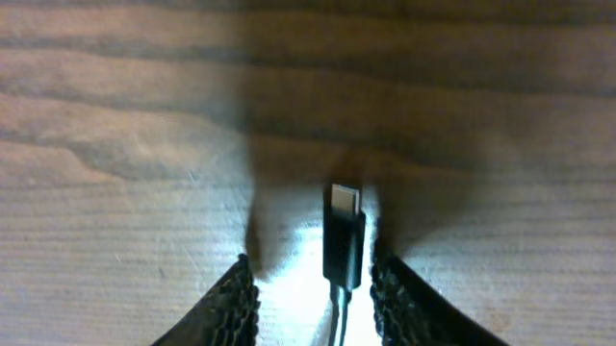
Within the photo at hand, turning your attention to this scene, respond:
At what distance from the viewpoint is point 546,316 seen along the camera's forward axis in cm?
9.4

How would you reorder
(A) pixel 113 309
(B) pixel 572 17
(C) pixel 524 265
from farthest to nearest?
(A) pixel 113 309 → (C) pixel 524 265 → (B) pixel 572 17

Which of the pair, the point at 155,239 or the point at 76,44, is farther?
the point at 155,239

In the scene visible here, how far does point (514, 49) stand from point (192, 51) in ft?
0.239

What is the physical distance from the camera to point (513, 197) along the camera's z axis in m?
0.080

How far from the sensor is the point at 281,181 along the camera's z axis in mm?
87

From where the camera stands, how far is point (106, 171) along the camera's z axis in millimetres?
93

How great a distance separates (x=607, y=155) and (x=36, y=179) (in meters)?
0.158

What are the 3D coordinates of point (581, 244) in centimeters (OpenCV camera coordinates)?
(7.4, 2.0, 8.3)

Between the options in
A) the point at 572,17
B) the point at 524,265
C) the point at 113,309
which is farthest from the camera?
the point at 113,309

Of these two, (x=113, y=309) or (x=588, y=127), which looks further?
(x=113, y=309)

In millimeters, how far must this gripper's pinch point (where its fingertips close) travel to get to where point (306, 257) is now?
9

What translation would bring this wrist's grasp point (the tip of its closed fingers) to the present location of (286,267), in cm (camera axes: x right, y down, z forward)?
(-0.6, -0.4, 0.4)

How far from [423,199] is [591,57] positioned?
0.046m

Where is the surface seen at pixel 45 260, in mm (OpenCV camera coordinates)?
(-94, 33, 112)

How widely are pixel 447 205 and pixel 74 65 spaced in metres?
0.105

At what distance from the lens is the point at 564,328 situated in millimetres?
95

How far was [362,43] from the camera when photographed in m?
0.070

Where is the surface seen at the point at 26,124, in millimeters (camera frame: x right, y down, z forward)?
(-81, -14, 90)

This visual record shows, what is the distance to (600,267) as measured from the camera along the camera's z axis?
8.5cm

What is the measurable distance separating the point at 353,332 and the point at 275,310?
28 mm

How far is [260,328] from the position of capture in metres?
0.112

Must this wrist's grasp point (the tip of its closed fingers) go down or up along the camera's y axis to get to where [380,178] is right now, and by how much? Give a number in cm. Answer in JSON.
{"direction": "up", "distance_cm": 3.3}

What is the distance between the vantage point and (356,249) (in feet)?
0.283

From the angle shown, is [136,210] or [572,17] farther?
[136,210]

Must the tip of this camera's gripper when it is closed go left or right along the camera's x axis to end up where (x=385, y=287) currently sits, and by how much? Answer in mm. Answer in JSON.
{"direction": "right", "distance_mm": 21}

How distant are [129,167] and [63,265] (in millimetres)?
55
